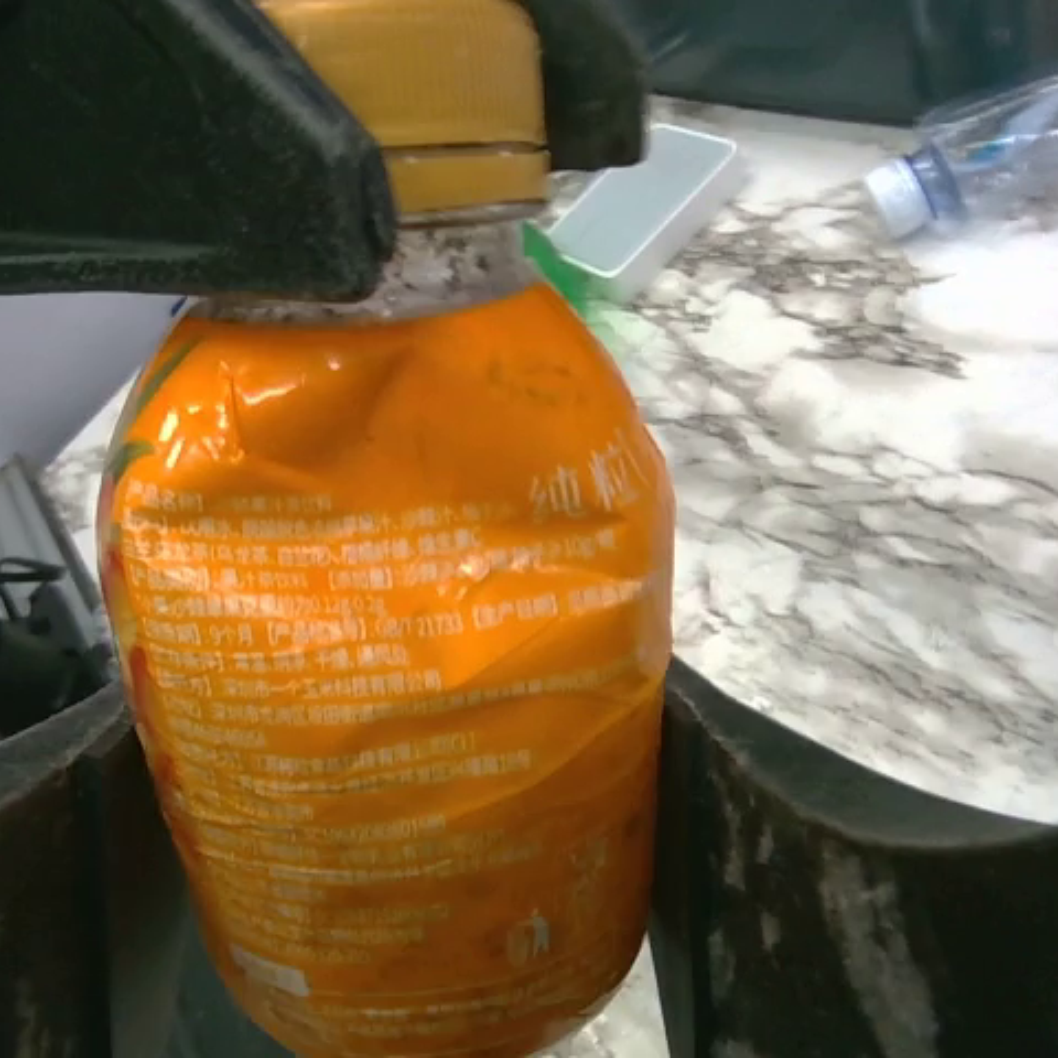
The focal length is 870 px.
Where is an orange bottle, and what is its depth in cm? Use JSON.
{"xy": [389, 519], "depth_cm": 8.0}
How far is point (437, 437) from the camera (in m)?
0.080
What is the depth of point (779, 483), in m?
0.374
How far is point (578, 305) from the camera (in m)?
0.463
